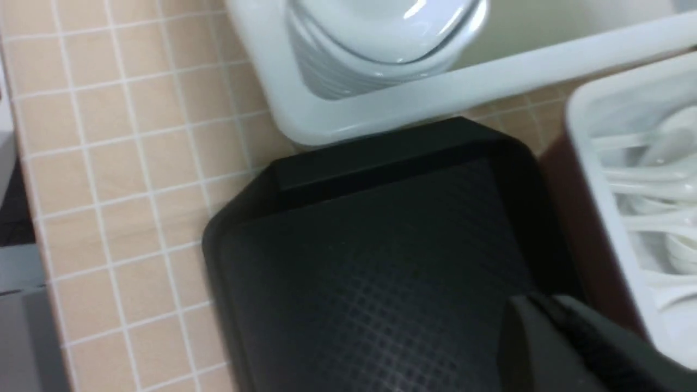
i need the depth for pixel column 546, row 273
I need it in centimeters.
45.2 centimeters
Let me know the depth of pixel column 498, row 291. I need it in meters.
0.439 meters
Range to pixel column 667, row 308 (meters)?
0.440 meters
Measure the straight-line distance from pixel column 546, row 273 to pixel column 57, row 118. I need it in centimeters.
43.0 centimeters
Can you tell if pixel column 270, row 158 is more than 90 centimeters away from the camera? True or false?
False
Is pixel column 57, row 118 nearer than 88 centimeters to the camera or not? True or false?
True
